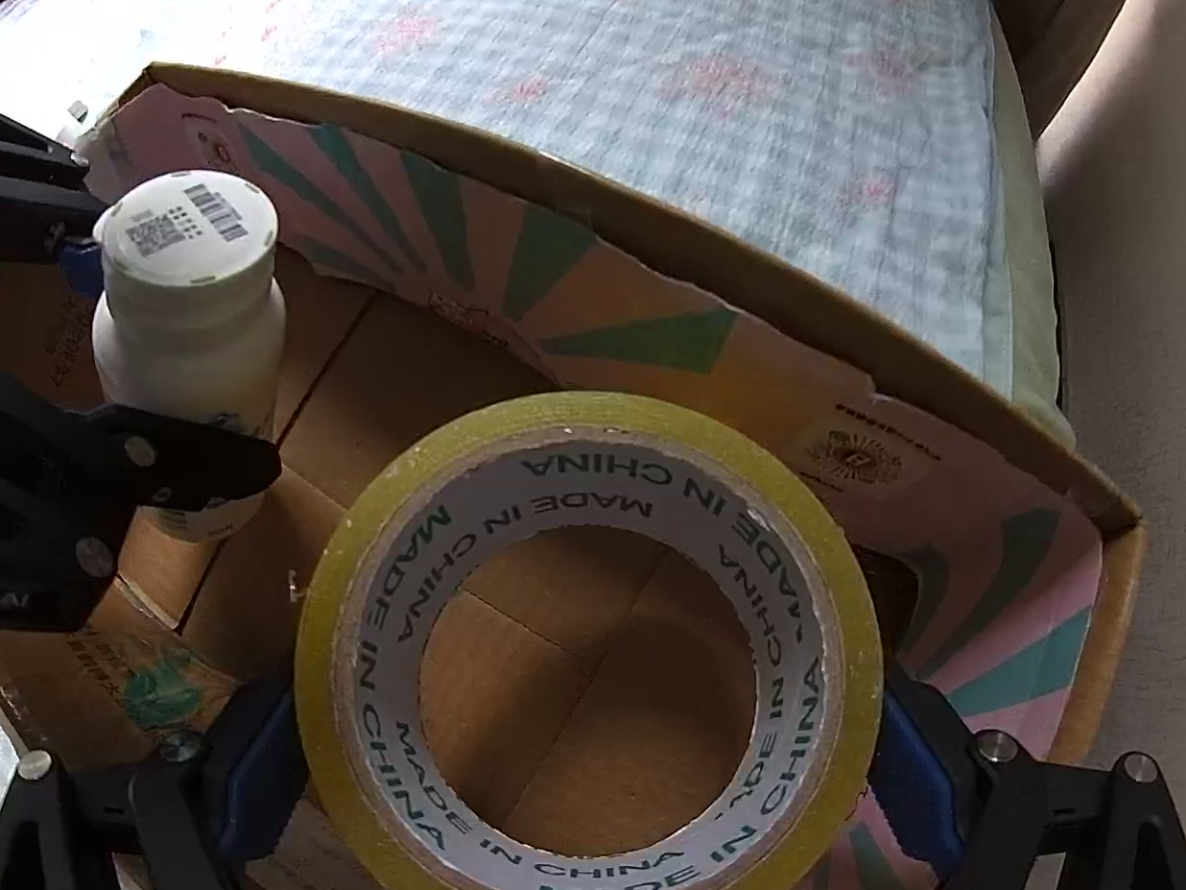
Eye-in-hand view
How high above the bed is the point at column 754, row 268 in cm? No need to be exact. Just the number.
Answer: 10
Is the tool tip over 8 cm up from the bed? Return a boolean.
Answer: false
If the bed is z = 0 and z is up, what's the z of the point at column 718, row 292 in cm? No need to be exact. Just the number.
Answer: 9
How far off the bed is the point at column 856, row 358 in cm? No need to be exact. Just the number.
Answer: 9
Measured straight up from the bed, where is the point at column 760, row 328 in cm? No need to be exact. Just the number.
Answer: 9
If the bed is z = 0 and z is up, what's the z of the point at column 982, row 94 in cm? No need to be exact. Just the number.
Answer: 0
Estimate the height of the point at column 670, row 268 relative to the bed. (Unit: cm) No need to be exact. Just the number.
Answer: 9
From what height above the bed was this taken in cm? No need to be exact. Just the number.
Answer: 19
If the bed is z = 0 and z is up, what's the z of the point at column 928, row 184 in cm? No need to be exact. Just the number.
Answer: 0
